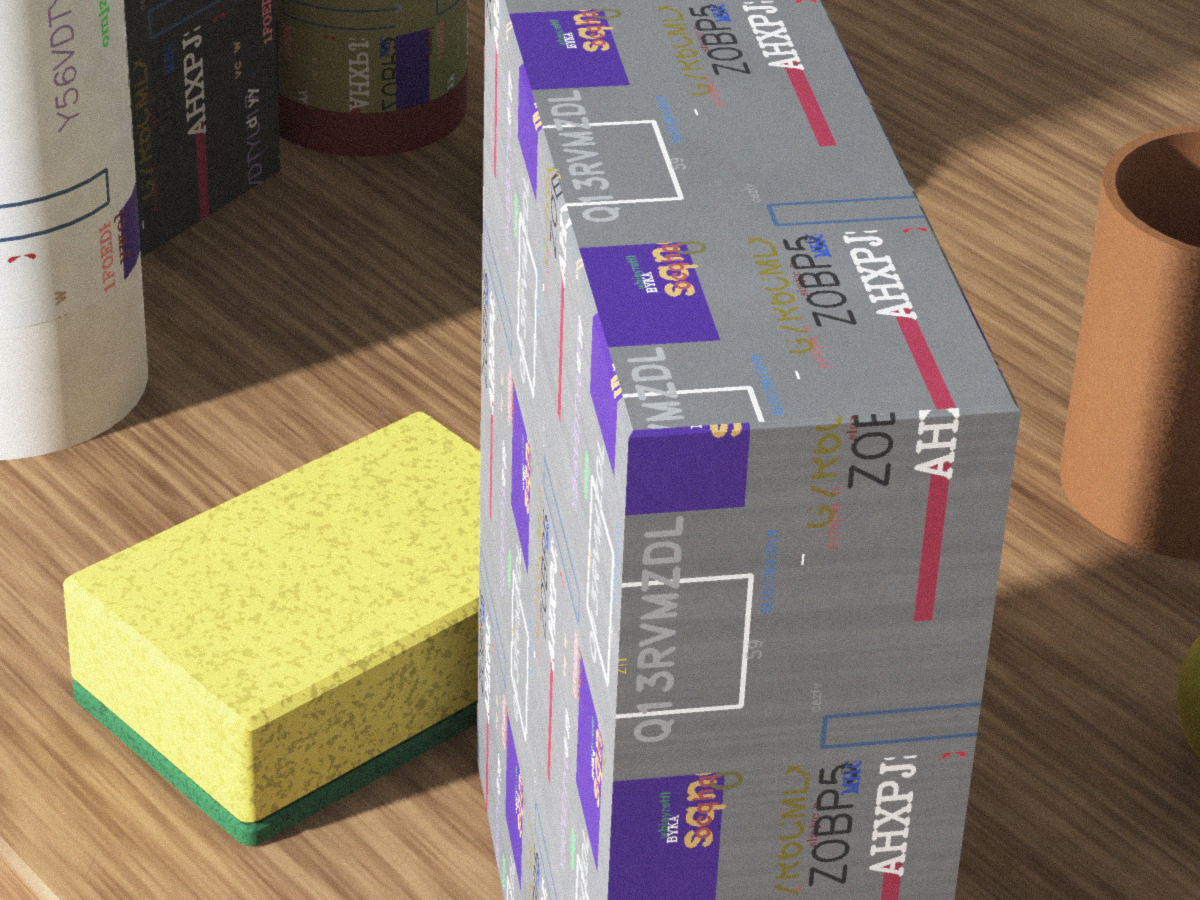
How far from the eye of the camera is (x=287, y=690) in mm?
649

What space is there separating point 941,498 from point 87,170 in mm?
346

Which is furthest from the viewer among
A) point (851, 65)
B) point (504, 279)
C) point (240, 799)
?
point (240, 799)

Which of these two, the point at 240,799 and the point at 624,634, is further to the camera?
the point at 240,799

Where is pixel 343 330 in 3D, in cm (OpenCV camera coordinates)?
(-7.1, -3.3, 83.1)

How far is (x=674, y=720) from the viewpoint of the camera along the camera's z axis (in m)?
0.474

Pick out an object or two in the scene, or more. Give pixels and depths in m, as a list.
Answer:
- sponge (294, 630): 0.666 m

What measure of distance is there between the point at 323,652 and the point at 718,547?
0.221 m

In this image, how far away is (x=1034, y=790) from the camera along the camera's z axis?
684 mm

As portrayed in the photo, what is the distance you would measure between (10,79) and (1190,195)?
0.973ft

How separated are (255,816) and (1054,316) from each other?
30.4cm

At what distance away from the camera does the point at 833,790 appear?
0.488 m

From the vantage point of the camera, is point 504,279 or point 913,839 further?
point 504,279

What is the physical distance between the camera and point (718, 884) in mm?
496

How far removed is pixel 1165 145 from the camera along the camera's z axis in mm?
756

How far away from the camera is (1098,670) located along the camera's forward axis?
720 mm

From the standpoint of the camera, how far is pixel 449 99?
915 millimetres

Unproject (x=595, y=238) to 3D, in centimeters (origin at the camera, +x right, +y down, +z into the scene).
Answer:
(-0.1, -3.4, 48.4)
